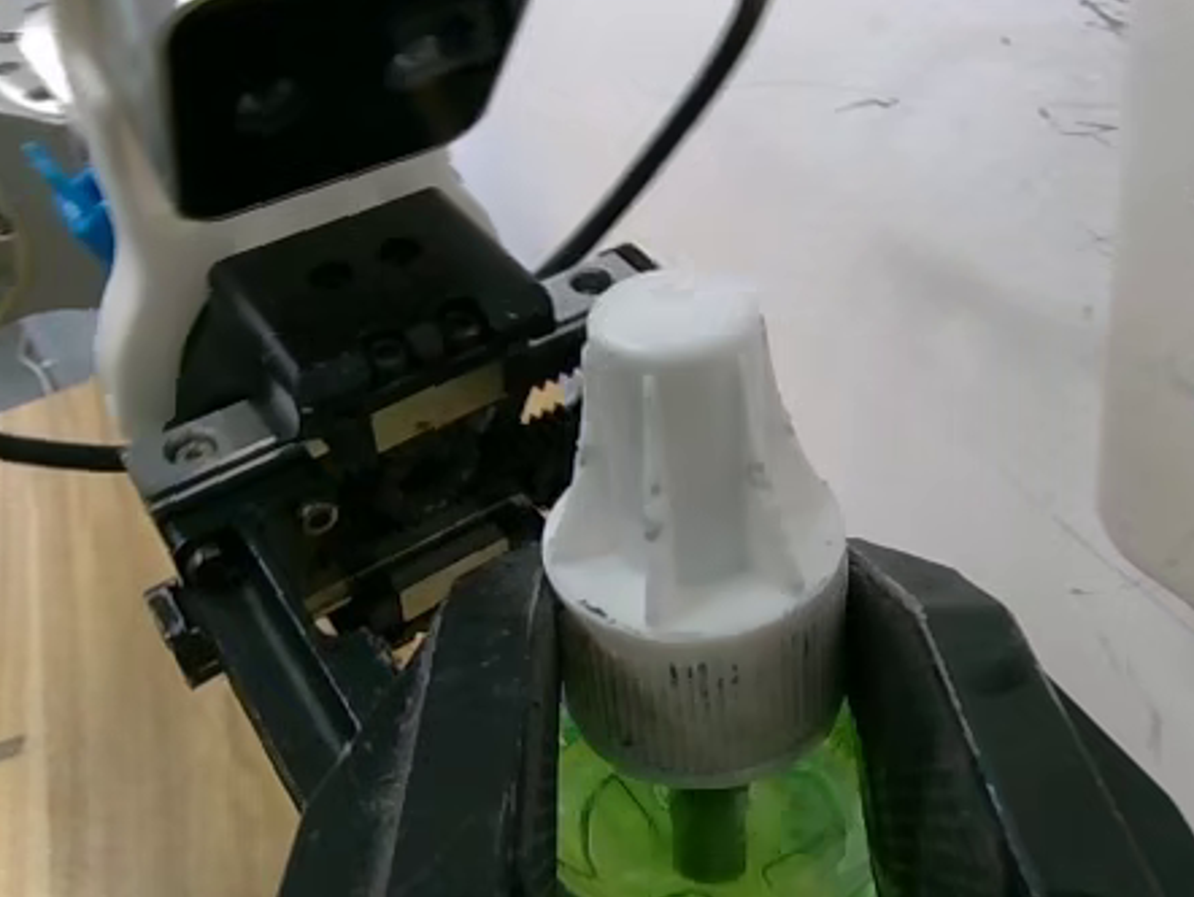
(1) What's the span of the white cap at (695, 547) along its longest direction, in metres?
Solution: 0.042 m.
(2) How far from the camera would you say the white cap at (695, 547) is, in metres?
Solution: 0.084 m.
(3) What's the white cap at (695, 547)'s width, in metres?
Solution: 0.025 m.
